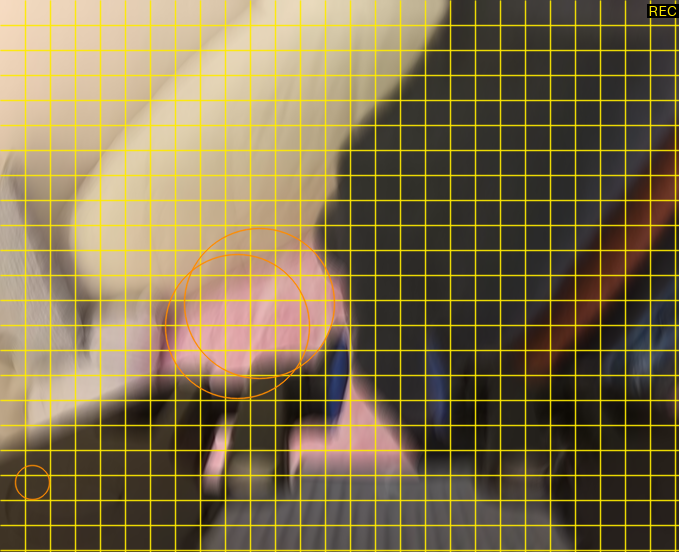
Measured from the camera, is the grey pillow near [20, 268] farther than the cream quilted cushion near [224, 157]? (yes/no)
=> yes
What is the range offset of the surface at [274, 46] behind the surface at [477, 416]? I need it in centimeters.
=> 35.3 centimeters
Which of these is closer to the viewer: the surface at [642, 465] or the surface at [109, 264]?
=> the surface at [642, 465]
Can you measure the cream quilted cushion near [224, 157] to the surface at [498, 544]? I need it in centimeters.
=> 52.6 centimeters
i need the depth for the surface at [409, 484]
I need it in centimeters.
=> 6.2 centimeters
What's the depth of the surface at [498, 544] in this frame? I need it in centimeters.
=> 4.7 centimeters
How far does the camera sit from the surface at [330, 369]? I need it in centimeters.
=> 11.3 centimeters
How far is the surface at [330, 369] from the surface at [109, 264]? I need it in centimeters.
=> 68.7 centimeters
